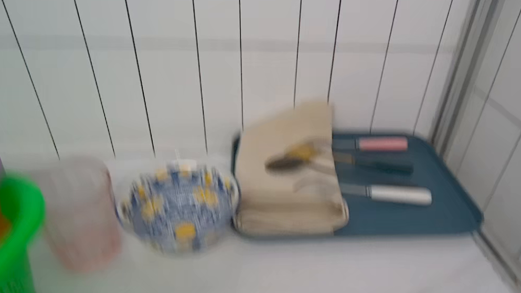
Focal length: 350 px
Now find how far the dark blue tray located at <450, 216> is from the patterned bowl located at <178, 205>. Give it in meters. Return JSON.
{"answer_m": 0.337}
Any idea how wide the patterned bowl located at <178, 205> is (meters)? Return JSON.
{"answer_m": 0.119}
